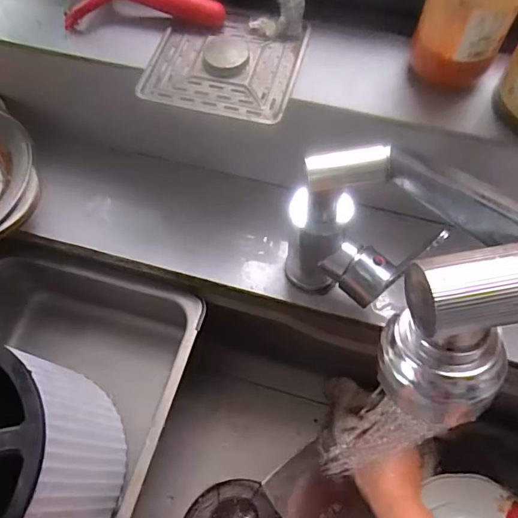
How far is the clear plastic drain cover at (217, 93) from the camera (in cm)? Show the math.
Edges: (153, 52), (296, 78)
Physical size ~ 12.4 cm
Apparent size = sqrt((296 - 153)**2 + (78 - 52)**2) = 145 px
Focal length ~ 470 px
Depth = focal length * physical size / apparent size = 470 * 12.4 / 145 = 40.2 cm
